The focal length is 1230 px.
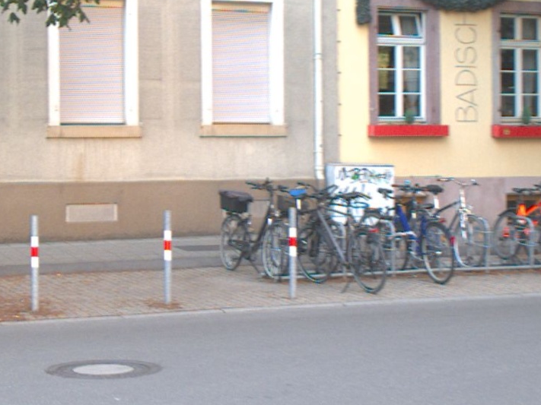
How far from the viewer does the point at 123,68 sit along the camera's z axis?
19261 millimetres

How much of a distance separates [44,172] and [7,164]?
574 millimetres

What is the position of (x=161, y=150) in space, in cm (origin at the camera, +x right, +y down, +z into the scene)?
(-173, -78, 1940)

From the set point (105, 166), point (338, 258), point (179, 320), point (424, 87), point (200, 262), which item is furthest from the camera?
point (424, 87)

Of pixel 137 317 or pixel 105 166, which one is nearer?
pixel 137 317

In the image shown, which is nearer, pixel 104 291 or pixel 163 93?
pixel 104 291

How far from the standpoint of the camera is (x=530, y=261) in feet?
55.2

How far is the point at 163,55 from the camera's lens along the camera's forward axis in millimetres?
19332

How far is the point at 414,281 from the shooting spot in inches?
584

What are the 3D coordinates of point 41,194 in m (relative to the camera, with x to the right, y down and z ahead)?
(-3.50, -0.10, 18.61)

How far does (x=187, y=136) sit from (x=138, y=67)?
1.32 metres

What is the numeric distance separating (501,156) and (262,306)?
33.5ft

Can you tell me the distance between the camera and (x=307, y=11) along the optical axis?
20.4m

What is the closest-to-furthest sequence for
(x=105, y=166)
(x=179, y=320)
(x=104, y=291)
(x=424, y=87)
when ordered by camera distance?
(x=179, y=320) < (x=104, y=291) < (x=105, y=166) < (x=424, y=87)

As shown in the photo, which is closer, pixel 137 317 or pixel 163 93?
pixel 137 317

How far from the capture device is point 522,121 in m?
21.9

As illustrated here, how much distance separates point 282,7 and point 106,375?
1245cm

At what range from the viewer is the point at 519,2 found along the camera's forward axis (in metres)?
22.1

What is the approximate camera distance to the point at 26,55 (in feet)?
60.6

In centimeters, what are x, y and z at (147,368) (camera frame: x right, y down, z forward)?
(-89, 114, 887)

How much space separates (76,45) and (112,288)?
580cm

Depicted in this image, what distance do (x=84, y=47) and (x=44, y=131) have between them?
1436 millimetres

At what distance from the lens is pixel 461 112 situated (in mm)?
21635
